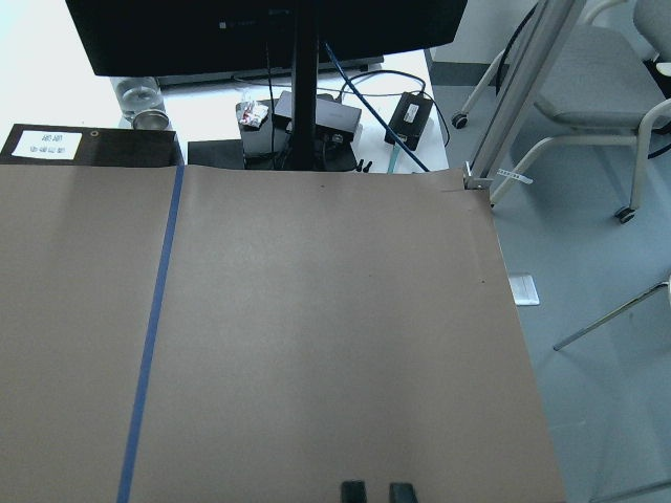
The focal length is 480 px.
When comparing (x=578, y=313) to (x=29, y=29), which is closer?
(x=29, y=29)

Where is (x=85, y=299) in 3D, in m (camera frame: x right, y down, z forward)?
(-0.267, 0.052, 0.514)

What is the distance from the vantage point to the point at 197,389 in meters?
0.474

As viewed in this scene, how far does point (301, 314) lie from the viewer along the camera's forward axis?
52.5 cm

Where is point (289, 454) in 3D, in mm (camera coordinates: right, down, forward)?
(-43, 189, 449)

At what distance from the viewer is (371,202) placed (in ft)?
2.021

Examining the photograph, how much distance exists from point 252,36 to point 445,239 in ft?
1.160

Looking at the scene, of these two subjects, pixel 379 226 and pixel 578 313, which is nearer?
pixel 379 226

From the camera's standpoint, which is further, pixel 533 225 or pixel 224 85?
pixel 533 225

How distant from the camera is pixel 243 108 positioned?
0.824m

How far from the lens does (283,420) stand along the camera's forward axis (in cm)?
46.4

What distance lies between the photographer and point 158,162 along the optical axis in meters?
0.687

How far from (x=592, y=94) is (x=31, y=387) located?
54.28 inches

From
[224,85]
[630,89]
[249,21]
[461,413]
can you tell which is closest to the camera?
[461,413]

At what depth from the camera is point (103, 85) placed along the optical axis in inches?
32.69

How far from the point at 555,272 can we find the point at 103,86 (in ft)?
4.221

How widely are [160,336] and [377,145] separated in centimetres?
48.5

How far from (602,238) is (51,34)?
156.9 centimetres

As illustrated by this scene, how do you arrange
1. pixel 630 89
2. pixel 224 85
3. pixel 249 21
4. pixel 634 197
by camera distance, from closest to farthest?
pixel 249 21 → pixel 224 85 → pixel 630 89 → pixel 634 197

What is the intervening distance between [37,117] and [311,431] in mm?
678

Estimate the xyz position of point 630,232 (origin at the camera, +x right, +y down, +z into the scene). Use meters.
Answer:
(0.955, -0.058, 1.574)

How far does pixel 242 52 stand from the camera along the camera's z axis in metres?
0.636

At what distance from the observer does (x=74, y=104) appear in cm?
80.2
